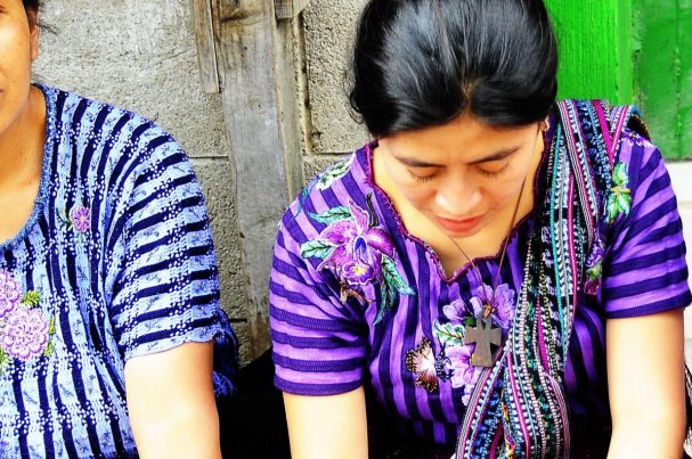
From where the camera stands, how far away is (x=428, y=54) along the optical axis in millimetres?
1981

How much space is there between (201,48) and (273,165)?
255 millimetres

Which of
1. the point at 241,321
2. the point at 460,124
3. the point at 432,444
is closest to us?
the point at 460,124

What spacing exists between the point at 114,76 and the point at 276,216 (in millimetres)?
546

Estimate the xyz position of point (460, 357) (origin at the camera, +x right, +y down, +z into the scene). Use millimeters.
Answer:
(172, 192, 2263)

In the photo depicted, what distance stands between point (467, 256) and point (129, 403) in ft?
1.92

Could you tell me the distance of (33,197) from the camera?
2.48m

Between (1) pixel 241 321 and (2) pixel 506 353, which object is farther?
(1) pixel 241 321

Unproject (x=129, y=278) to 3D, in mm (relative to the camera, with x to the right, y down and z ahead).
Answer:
(-338, 78, 2400)

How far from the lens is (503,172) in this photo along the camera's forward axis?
2047 mm

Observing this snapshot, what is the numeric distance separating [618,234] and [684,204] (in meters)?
1.20

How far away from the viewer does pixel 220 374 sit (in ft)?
8.41

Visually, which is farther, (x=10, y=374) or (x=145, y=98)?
(x=145, y=98)

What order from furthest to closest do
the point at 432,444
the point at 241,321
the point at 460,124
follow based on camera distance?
the point at 241,321 → the point at 432,444 → the point at 460,124

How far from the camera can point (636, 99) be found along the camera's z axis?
11.5ft

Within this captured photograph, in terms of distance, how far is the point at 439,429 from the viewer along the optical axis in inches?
92.5

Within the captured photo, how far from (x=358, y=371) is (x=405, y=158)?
399 millimetres

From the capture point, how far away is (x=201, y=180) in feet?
10.5

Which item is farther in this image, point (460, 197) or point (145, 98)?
point (145, 98)

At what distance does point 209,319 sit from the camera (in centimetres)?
241

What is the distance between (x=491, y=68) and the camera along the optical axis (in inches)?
77.8

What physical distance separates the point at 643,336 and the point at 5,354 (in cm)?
102

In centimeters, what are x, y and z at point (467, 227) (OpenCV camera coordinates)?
(17, 0, 211)
